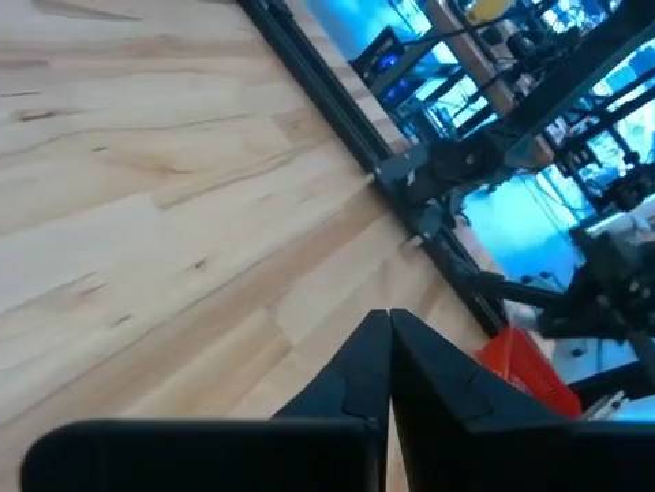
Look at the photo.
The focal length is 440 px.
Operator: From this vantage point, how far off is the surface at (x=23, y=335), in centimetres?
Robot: 26.1 cm
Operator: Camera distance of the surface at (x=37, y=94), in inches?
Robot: 13.6 in
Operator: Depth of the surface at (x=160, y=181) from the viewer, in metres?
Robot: 0.380 m
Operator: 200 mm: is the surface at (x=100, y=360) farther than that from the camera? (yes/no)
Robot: yes
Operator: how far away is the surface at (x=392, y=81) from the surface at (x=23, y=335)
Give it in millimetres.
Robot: 1800 mm
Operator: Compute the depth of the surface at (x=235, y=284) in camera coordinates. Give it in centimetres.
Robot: 37.6 cm
